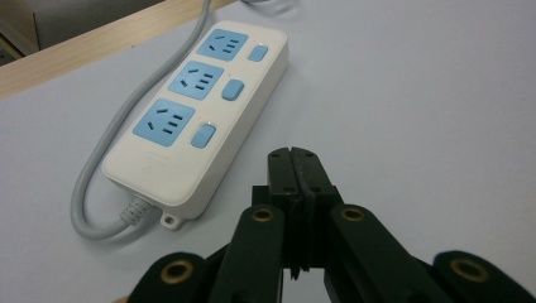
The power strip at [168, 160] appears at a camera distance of 17 centimeters.
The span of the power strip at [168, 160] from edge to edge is 8 centimeters.
